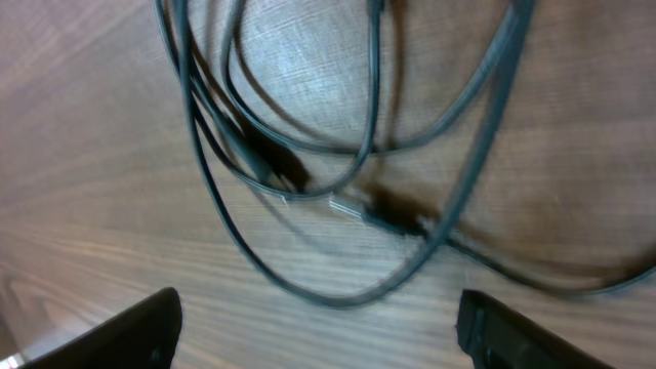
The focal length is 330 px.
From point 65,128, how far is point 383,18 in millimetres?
250

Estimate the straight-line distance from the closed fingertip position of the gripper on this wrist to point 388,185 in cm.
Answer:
5.0

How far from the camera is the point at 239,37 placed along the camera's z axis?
13.5 cm

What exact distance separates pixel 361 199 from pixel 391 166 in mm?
19

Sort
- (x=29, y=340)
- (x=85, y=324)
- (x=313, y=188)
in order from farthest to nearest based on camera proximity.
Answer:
1. (x=29, y=340)
2. (x=85, y=324)
3. (x=313, y=188)

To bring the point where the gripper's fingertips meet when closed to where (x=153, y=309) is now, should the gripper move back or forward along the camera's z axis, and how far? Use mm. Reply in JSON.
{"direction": "back", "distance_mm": 17}

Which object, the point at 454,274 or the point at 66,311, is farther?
the point at 66,311

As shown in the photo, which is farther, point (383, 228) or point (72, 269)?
point (72, 269)

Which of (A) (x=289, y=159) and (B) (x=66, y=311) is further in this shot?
(B) (x=66, y=311)

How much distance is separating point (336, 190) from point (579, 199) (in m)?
0.080

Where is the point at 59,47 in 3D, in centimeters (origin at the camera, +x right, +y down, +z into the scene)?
(-16.8, -8.6, 20.9)

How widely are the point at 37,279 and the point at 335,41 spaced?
50.4 cm

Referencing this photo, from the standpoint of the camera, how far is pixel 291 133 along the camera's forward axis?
138 mm

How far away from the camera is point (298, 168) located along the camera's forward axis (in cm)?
14.2

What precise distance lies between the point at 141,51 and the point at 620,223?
0.208 m

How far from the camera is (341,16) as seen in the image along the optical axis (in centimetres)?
11.1

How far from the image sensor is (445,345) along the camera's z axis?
0.133m

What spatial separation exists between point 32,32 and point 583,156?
310mm

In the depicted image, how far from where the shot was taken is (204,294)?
0.708 feet

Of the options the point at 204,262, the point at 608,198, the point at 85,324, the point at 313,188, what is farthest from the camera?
the point at 85,324

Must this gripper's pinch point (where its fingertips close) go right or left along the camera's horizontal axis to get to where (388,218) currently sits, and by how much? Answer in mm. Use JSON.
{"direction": "right", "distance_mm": 25}

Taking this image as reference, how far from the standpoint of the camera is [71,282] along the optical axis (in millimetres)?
350

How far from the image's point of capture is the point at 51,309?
0.425 m

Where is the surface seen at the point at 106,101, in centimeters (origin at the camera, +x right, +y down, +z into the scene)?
(-13.4, -5.0, 20.2)

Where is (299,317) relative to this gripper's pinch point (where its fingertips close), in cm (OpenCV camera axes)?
(-1.3, 3.5, 7.9)

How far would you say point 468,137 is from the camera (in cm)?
10.3

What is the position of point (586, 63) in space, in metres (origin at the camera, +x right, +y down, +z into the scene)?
(0.066, -0.030, 0.083)
